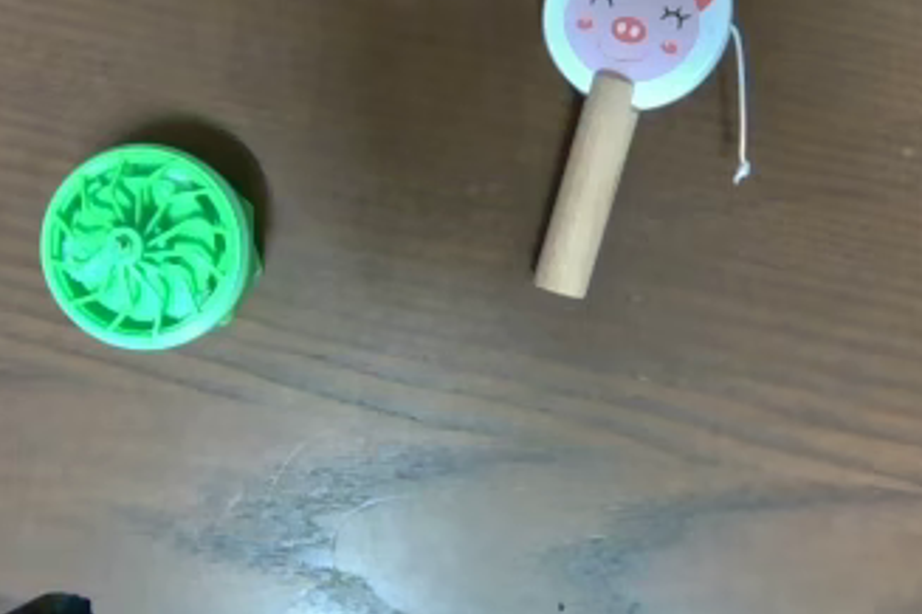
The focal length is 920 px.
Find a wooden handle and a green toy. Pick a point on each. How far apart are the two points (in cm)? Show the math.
Wooden handle: pixel (610, 114), depth ≈ 23.9 cm
Green toy: pixel (153, 263), depth ≈ 22.8 cm
Offset in the image plane ≈ 12.1 cm
Depth offset = 23.9 − 22.8 = 1.1 cm
Total distance = √(offset in the image plane² + depth offset²) = √(12.1² + 1.1²) = 12.1 cm
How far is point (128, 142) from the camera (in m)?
0.250
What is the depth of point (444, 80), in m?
0.255
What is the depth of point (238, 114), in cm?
25.2
